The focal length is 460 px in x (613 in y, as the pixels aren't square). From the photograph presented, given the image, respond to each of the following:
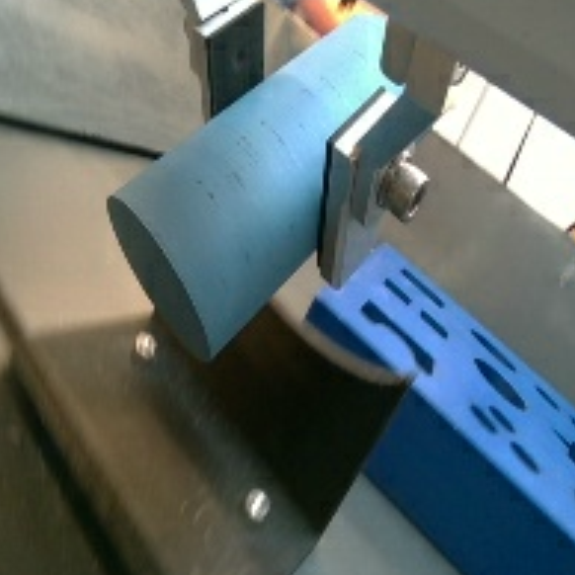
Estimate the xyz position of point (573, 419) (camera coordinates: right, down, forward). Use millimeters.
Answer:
(242, 84, 402)

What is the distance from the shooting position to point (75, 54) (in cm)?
35.6

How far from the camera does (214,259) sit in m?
0.113

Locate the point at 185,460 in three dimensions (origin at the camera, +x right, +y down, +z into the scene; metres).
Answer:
(-0.042, 0.053, 0.185)

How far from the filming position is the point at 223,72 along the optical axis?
13.5 centimetres

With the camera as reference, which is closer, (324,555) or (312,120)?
(312,120)

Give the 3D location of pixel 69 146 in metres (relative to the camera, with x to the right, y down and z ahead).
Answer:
(-0.165, -0.080, 0.341)

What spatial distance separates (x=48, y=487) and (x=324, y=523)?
0.362ft

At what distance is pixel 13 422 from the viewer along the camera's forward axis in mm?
161

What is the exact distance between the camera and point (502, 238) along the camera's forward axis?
0.563m

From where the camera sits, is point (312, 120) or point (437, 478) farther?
point (437, 478)

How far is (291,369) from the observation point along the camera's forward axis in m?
0.202

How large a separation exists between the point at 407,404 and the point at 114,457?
15.4 centimetres

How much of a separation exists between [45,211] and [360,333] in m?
0.189

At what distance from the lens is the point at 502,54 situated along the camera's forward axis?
0.065 m

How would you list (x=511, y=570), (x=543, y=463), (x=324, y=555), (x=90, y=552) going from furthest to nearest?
(x=543, y=463) > (x=511, y=570) > (x=324, y=555) > (x=90, y=552)

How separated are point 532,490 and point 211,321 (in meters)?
0.202

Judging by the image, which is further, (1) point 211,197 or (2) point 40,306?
(2) point 40,306

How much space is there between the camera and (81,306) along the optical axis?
0.738 ft

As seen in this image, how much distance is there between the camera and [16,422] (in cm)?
16.1

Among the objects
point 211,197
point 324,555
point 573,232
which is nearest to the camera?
point 211,197

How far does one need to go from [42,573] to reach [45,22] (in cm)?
31.6

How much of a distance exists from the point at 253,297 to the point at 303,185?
27mm
